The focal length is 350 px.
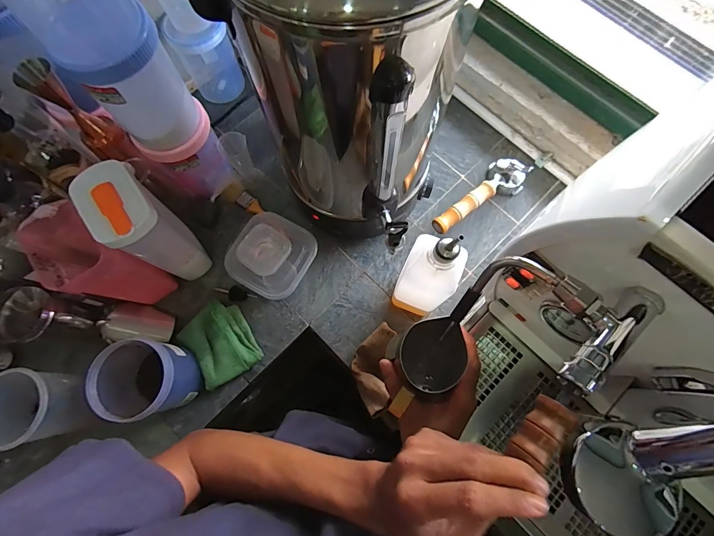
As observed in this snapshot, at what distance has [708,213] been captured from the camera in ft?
0.820

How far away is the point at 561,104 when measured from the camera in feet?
2.290

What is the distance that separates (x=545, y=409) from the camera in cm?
26.4

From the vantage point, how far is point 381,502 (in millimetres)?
309

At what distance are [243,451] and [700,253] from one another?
441 millimetres

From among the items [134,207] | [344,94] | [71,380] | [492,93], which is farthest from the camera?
[492,93]

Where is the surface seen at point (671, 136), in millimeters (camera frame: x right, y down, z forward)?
(304, -127, 341)

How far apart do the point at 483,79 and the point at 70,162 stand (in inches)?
31.51

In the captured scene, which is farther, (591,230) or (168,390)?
(168,390)

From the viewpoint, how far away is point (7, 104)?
53.0 cm

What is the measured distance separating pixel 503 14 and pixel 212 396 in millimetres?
903

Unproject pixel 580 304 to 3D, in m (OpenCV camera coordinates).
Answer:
(0.178, 0.029, 0.279)

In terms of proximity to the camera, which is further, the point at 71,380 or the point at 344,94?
the point at 71,380

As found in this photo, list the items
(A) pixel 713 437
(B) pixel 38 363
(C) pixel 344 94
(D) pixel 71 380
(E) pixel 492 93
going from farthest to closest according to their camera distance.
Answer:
(E) pixel 492 93
(B) pixel 38 363
(D) pixel 71 380
(C) pixel 344 94
(A) pixel 713 437

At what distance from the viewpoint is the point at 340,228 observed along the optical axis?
72.2 centimetres

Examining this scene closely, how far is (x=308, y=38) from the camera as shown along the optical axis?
336 millimetres

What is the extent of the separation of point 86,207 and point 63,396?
273mm

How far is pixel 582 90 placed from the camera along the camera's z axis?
2.193 feet

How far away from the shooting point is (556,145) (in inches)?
27.44

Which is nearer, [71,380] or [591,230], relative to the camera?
[591,230]

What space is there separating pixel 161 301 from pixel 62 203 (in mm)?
242

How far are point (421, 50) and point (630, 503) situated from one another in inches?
19.10

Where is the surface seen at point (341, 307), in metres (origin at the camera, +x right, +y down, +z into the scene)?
(-0.029, 0.077, 0.677)
